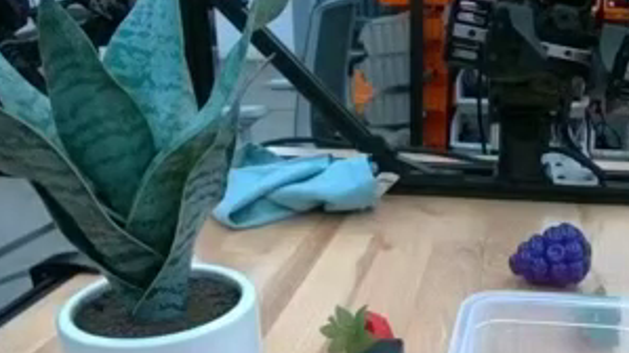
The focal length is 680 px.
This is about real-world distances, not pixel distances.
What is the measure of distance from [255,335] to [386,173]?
43.0 centimetres

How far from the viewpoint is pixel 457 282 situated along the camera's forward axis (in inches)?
21.18

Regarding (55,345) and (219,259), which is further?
(219,259)

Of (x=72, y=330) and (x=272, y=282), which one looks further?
(x=272, y=282)

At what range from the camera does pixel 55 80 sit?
0.313m

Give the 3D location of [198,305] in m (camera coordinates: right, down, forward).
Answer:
(-0.059, 0.069, 0.374)

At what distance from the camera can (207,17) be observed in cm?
72.8

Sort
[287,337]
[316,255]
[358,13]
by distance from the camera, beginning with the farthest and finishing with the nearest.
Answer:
[358,13]
[316,255]
[287,337]

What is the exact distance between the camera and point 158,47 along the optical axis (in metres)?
0.360

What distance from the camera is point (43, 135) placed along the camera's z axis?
293mm

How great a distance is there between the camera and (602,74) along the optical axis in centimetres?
51.7

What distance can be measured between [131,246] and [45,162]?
5.4 cm

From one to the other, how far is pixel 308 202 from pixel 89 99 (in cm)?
40.2

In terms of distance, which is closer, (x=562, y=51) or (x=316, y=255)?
(x=562, y=51)

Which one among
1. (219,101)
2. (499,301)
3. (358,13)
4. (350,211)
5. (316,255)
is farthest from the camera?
(358,13)

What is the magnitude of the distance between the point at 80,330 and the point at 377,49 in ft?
8.798

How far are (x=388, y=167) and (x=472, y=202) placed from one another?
11.1 cm

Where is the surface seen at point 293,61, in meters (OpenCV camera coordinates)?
(-0.019, -0.125, 0.789)

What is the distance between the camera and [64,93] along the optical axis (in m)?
0.316

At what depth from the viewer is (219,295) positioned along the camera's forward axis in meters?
0.385

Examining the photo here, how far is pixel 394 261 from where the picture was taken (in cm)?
58.8

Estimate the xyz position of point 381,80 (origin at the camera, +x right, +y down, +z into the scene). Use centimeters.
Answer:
(29.8, -40.7, 297.9)

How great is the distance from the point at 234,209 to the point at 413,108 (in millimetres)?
2272
